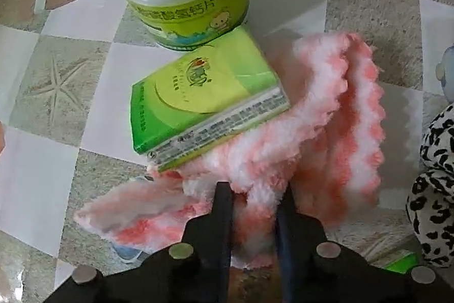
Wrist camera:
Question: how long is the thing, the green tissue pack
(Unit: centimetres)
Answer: Maybe 6.2 centimetres.

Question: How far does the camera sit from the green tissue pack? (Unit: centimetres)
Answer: It's about 11.9 centimetres away.

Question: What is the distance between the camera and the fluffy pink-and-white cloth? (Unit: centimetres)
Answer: The fluffy pink-and-white cloth sits about 13.1 centimetres away.

